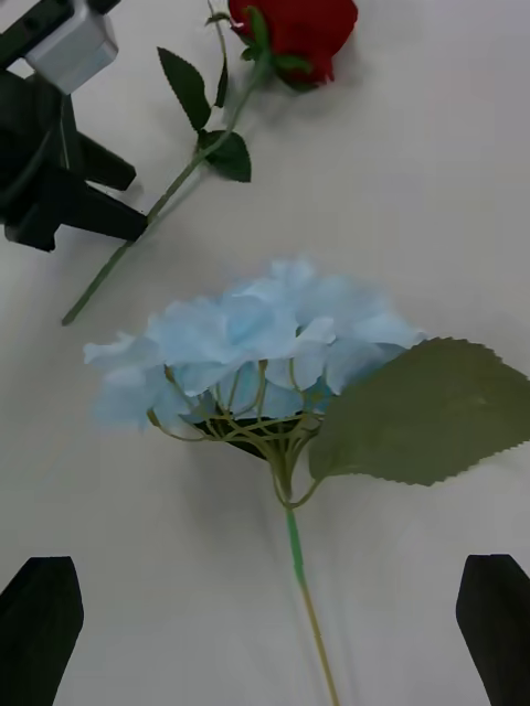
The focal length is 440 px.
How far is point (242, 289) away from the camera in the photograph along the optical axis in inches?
6.97

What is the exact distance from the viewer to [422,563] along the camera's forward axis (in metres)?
0.219

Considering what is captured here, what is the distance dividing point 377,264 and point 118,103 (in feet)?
0.948

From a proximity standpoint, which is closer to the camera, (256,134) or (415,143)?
(415,143)

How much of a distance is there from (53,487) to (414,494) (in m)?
0.245

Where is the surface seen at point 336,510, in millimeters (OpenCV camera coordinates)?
(43, 86, 240)

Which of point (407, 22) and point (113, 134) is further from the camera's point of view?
point (113, 134)

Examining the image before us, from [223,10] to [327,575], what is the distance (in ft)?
1.452

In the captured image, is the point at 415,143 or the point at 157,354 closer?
the point at 157,354

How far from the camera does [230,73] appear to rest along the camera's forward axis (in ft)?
1.141

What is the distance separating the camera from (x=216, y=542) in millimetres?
259

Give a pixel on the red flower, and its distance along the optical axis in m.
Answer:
[292,33], 0.273 m

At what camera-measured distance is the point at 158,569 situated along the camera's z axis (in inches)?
10.54

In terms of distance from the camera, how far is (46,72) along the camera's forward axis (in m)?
0.235

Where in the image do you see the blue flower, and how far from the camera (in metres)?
(254, 353), 0.164 metres

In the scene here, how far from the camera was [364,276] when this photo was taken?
0.875ft

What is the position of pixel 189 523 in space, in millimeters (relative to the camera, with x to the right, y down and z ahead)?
(-43, 105, 268)

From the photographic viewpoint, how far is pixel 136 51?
397mm
